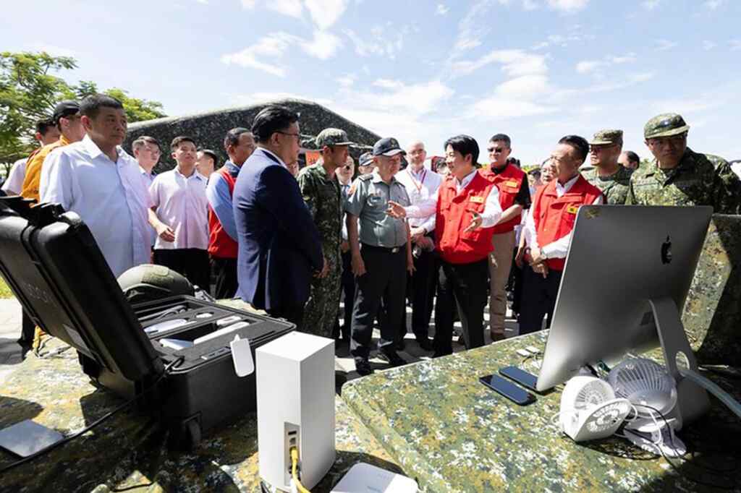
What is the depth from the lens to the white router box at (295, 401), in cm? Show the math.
Opposite edges: (286, 333), (291, 492)
True size parallel to the image plane ~ 30.0 cm
Size in pixels = sqrt((291 - 286)**2 + (492 - 333)**2) = 159 px
Focal length ~ 380 px
Distance from the camera = focal length * true size / size in pixels = 380 * 30.0 / 159 = 71.7 cm
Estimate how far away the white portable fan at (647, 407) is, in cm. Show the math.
Opposite edges: (635, 357), (663, 456)
True size parallel to the image plane ~ 26.7 cm
Size in pixels = sqrt((663 - 635)**2 + (456 - 357)**2) = 103 px
Distance from the camera = focal length * true size / size in pixels = 380 * 26.7 / 103 = 98.5 cm
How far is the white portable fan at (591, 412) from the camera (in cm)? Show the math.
Opposite edges: (559, 408), (632, 408)
True size parallel to the image plane ~ 17.9 cm
Size in pixels = 632 - 559 = 73 px
Distance from the camera = focal length * true size / size in pixels = 380 * 17.9 / 73 = 93.2 cm
